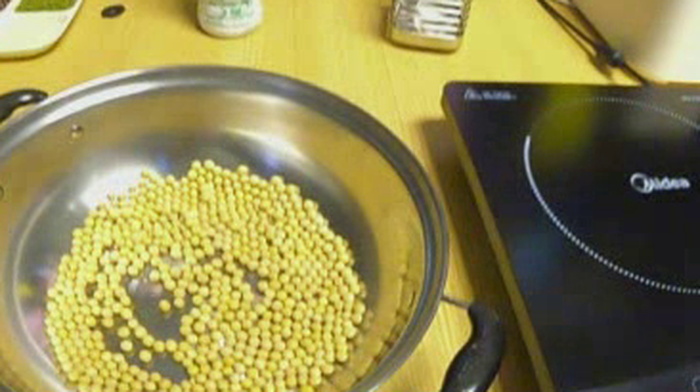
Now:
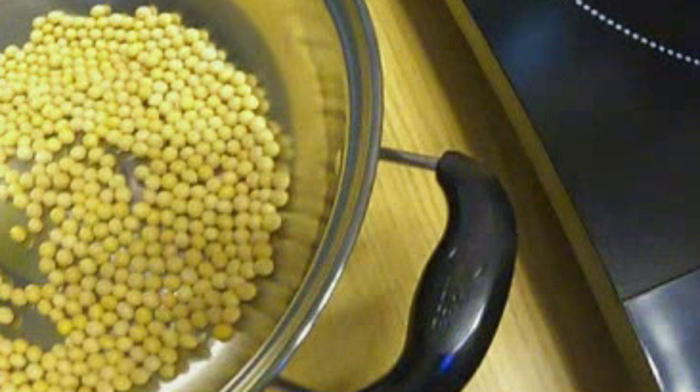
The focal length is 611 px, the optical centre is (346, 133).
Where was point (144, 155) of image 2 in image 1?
[265, 276]
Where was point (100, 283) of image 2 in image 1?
[225, 348]
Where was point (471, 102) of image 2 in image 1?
[484, 280]
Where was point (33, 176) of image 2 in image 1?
[181, 271]
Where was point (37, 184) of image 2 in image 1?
[184, 277]
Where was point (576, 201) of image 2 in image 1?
[540, 341]
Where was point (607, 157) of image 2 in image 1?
[562, 320]
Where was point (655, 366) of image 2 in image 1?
out of view
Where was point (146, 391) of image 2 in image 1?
out of view
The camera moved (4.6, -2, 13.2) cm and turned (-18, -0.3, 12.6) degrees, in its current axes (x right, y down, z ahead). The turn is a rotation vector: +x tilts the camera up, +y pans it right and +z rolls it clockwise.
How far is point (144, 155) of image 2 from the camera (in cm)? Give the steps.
In image 1: (265, 276)
Lens distortion: too large to triangulate
Depth: about 23.0 cm
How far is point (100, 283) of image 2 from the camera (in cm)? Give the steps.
In image 1: (225, 348)
Lens distortion: too large to triangulate
Depth: about 20.0 cm
